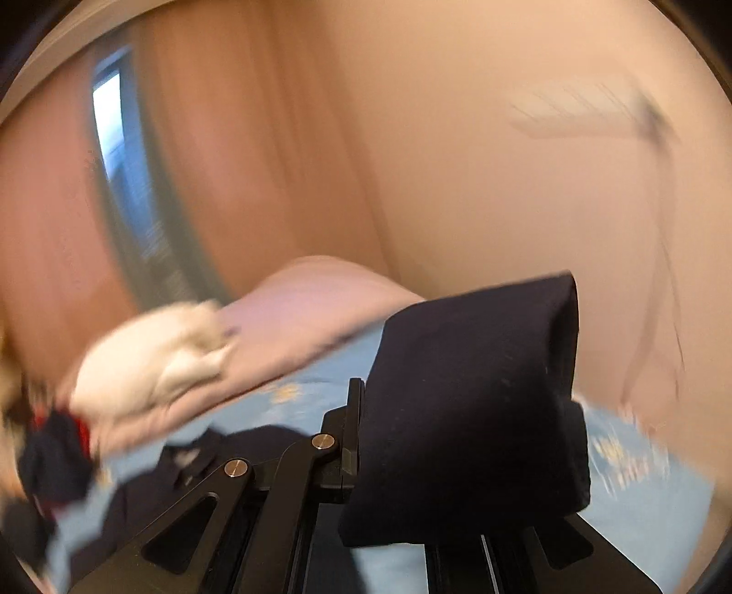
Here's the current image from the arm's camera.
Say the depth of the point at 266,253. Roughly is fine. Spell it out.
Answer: one thousand one hundred five millimetres
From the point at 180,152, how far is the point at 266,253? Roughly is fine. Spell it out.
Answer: five hundred ninety-three millimetres
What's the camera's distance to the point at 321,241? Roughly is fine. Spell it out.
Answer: one thousand two hundred fifteen millimetres
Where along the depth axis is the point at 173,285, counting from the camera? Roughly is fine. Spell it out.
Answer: nine hundred thirty-four millimetres
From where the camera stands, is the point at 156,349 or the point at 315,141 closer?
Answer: the point at 156,349
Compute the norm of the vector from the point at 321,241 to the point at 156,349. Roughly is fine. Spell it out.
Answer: eight hundred forty-four millimetres
